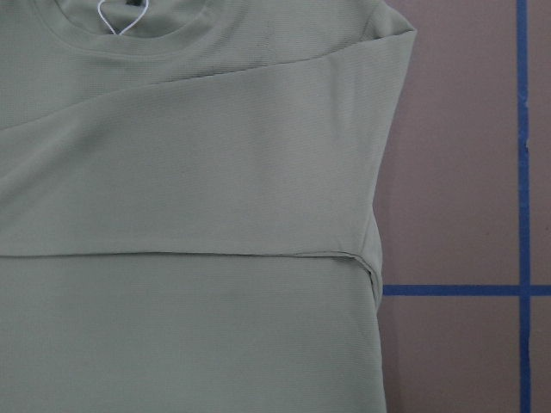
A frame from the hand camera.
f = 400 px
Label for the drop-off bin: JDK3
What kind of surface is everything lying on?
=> A brownish surface with blue grid lines
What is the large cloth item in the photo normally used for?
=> Wearing on the upper body
distance point (95, 141) and the folded sleeve at (189, 189)
Roughly is fine. Write numbers in words.
=> four inches
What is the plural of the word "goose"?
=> The plural of "goose" is "geese".
Guess how far point (387, 168) is from the lens. Roughly is fine. Write numbers in words.
=> fifteen inches
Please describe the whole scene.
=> A grey-green shirt lies flat on a brownish surface marked with blue lines. One sleeve is laid across the body of the shirt, and a thin white loop shows at the neckline.
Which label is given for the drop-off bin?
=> The drop-off bin is labelled JDK3.
